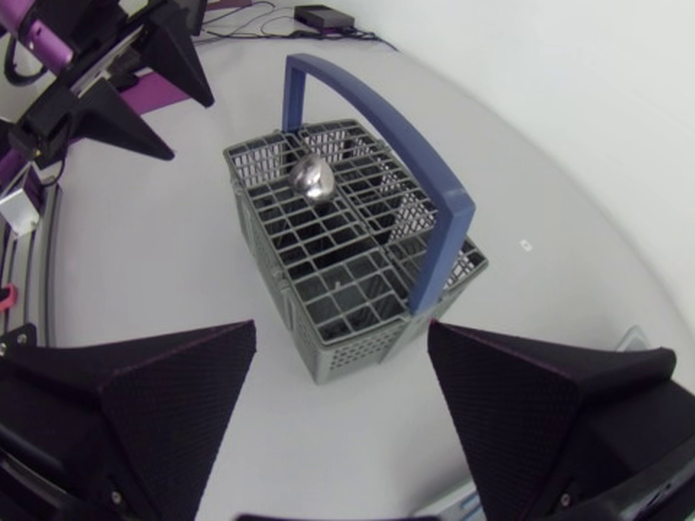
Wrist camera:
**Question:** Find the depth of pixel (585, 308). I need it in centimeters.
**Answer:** about 37.2 cm

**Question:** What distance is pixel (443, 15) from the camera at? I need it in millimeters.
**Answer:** about 636 mm

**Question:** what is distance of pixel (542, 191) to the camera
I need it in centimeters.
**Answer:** about 50.7 cm

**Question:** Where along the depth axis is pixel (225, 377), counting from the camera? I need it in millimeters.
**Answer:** about 84 mm

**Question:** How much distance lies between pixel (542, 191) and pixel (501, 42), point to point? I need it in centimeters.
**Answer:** about 35.8 cm

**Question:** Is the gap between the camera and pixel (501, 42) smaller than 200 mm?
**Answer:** no

